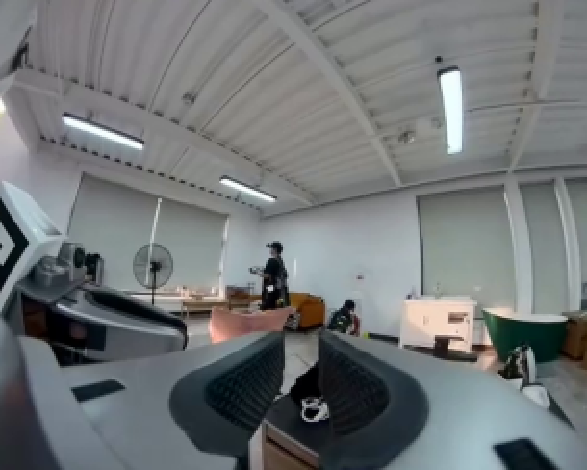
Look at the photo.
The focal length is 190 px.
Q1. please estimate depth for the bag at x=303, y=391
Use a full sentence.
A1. In this image, the depth of the bag at x=303, y=391 is roughly 0.43 metres.

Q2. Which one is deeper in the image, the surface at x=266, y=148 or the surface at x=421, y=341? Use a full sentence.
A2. Between the surface at x=421, y=341 and the surface at x=266, y=148, the greater distance from the camera belongs to the surface at x=266, y=148.

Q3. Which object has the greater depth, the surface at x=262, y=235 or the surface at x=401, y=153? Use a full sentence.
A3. Comparing the surface at x=401, y=153 and the surface at x=262, y=235, the more distant object is the surface at x=262, y=235.

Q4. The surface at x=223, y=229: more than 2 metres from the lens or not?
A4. Yes.

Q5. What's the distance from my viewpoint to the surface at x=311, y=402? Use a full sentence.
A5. In camera coordinates, the surface at x=311, y=402 has a depth of 0.38 metres.

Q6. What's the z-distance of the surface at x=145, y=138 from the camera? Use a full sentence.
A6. The surface at x=145, y=138 appears at a camera distance of 2.34 metres.

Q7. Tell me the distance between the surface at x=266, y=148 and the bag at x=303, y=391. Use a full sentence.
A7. The direct distance between the surface at x=266, y=148 and the bag at x=303, y=391 works out to 2.86 metres.

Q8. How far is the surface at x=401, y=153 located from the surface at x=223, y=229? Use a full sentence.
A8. Measured in 3D, the distance from the surface at x=401, y=153 to the surface at x=223, y=229 is 4.46 metres.

